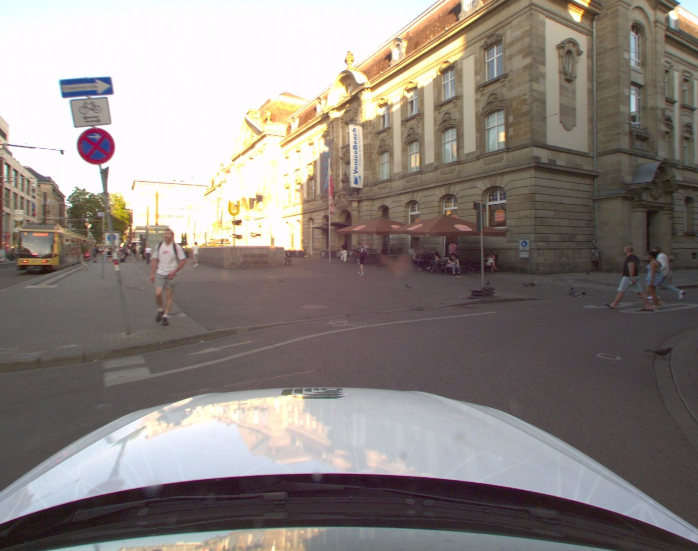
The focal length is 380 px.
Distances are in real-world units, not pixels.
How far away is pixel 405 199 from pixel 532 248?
1181 centimetres

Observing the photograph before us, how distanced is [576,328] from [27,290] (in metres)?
14.8

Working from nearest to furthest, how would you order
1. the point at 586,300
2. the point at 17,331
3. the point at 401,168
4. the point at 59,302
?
1. the point at 17,331
2. the point at 59,302
3. the point at 586,300
4. the point at 401,168

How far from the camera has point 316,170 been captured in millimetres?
45237

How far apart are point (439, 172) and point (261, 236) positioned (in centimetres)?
3440

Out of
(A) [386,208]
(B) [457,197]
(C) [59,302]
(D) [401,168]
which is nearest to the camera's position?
(C) [59,302]

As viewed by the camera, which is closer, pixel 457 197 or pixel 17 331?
pixel 17 331

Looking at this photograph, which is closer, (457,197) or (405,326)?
(405,326)

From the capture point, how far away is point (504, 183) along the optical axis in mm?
24477

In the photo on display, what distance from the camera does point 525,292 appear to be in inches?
571

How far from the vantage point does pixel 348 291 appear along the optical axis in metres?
13.3

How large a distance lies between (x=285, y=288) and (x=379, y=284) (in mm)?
4162

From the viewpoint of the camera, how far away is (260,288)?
13294mm

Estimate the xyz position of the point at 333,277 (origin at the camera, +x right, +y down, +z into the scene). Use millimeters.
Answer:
(-863, 63, 18456)

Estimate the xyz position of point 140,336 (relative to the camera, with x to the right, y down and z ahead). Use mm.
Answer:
(-3394, 982, 5857)

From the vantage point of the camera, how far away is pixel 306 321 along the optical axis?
27.2ft

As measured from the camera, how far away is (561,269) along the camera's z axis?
2402cm

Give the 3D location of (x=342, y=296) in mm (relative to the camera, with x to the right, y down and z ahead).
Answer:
(-254, 628, 11830)

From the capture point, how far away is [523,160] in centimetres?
2340

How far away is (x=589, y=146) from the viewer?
2597cm

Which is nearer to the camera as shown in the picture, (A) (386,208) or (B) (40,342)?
(B) (40,342)

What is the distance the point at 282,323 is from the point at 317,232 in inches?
1506

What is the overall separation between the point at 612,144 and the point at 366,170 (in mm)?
18353
